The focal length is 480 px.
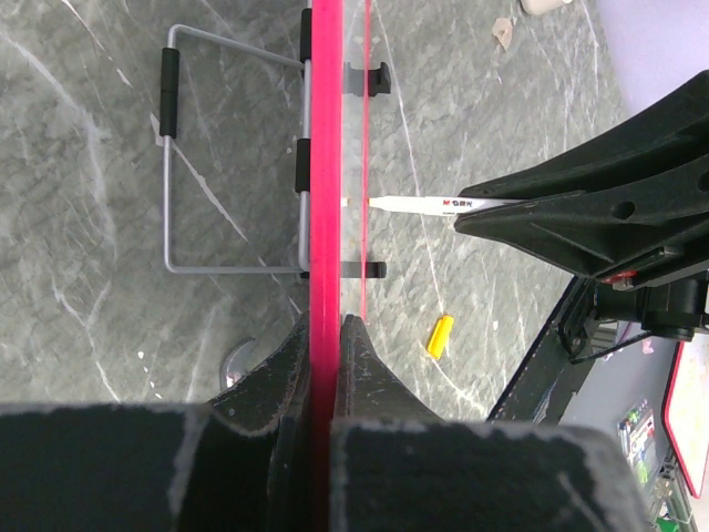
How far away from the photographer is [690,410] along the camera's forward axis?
882 millimetres

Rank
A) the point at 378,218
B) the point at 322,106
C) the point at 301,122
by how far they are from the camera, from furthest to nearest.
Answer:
the point at 378,218, the point at 301,122, the point at 322,106

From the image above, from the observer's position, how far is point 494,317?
52.4 cm

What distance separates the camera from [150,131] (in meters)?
0.291

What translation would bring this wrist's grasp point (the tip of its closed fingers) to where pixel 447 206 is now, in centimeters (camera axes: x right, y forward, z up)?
(5.4, 10.0, 4.9)

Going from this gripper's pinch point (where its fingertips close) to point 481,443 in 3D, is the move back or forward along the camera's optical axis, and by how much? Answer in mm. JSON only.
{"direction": "back", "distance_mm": 116}

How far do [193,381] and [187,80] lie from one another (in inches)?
7.70

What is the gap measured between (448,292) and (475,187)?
9.20 inches

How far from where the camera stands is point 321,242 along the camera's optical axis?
0.100m

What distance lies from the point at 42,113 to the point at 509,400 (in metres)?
0.511

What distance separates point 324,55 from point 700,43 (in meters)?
0.756

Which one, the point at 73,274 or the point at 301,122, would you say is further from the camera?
the point at 301,122

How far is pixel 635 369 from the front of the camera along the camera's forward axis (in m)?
0.763

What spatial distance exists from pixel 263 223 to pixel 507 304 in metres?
0.318

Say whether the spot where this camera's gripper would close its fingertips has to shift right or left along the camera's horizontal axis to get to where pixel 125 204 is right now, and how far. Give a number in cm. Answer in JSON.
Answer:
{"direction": "left", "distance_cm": 13.0}

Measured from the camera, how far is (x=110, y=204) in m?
0.279

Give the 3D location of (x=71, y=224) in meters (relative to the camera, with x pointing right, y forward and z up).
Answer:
(-0.159, 0.267, 0.023)

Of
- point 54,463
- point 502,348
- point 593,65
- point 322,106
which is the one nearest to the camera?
point 54,463

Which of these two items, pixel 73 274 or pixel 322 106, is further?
pixel 73 274

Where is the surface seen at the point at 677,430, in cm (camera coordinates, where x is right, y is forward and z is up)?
(56.6, 82.8, -28.9)

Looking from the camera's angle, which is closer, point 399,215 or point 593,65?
point 399,215

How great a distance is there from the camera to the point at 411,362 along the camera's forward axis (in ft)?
1.462

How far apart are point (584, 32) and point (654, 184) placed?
533mm

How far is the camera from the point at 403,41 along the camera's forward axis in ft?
1.377

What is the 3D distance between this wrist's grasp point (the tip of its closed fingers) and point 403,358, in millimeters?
301

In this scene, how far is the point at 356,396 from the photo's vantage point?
3.29 inches

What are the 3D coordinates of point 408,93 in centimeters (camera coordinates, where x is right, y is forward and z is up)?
(4.8, 42.7, 15.3)
